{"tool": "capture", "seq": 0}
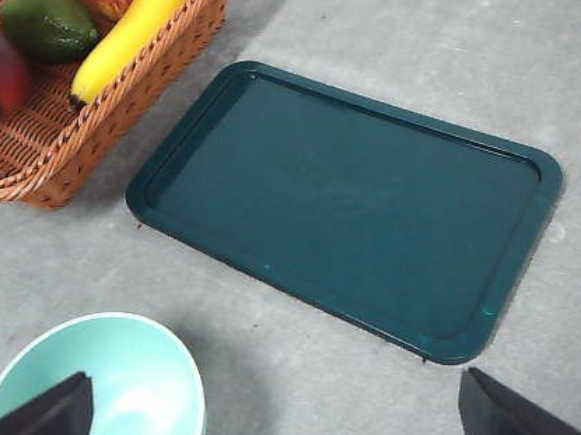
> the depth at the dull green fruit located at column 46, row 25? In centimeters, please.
About 50cm from the camera.
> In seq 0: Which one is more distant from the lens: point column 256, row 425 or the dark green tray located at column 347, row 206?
The dark green tray located at column 347, row 206, by depth.
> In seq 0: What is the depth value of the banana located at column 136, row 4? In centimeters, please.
That's 49cm.
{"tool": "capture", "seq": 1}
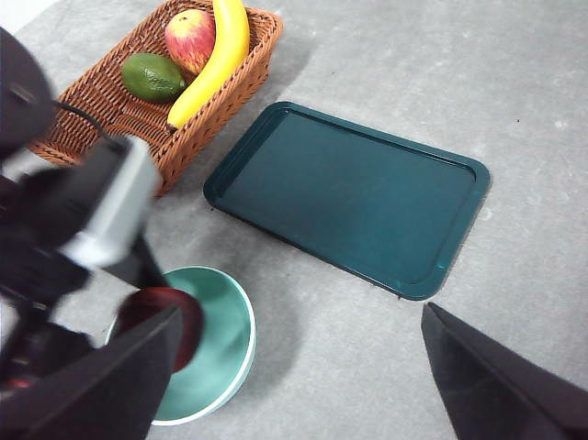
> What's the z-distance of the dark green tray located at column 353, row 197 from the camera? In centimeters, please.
Its depth is about 42cm.
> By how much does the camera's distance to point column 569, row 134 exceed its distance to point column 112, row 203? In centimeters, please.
Looks like 22cm.
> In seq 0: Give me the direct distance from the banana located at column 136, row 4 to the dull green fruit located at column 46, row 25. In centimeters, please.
My estimate is 7cm.
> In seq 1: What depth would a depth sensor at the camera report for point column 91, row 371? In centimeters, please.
It's about 8cm away.
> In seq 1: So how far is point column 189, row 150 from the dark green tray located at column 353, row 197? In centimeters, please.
19cm
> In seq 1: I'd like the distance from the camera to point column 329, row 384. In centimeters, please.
Somewhere near 33cm.
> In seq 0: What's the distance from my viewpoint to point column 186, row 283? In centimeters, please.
The camera is 41cm from point column 186, row 283.
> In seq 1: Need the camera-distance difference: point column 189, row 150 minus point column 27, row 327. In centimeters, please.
My estimate is 24cm.
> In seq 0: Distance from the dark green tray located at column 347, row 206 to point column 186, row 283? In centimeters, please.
That's roughly 12cm.
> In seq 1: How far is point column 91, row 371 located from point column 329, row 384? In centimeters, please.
I'd say 28cm.
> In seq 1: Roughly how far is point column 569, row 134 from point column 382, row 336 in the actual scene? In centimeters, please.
Roughly 28cm in a straight line.
